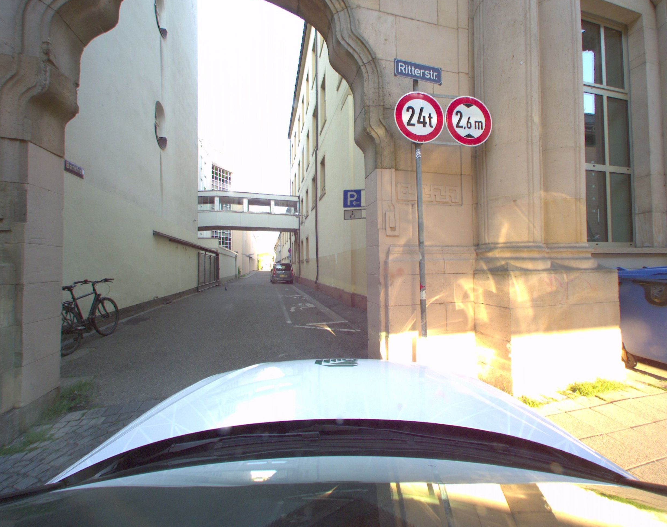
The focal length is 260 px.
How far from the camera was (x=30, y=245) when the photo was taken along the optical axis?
7.68 ft

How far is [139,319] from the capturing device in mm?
6591

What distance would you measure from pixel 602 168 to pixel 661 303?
7.98 feet

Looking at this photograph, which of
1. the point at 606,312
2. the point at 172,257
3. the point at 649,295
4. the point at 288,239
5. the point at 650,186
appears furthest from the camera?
the point at 288,239

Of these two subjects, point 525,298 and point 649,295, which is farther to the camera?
point 649,295

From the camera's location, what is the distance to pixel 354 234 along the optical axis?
7.99 meters

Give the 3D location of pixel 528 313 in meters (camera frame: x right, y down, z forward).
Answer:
(2.15, 0.54, 2.93)

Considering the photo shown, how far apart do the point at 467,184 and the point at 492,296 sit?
4.91 ft

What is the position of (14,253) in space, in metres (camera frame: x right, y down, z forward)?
(-2.80, -0.09, 2.30)

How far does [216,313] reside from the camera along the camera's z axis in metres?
7.29

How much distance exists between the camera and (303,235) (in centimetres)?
1990

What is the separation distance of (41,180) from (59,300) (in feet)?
3.79

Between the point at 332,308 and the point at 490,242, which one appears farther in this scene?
the point at 332,308

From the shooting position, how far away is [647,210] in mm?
4318

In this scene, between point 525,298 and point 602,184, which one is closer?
point 525,298

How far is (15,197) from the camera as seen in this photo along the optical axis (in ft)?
7.57

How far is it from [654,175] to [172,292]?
12.7m

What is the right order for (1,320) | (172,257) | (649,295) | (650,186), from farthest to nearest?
(172,257), (650,186), (649,295), (1,320)

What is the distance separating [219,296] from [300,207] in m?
11.7

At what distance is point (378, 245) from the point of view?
3.16 metres

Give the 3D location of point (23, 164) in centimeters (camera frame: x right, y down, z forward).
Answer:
(-278, -88, 233)

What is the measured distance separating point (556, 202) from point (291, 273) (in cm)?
2031

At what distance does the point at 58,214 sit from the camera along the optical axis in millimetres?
2619
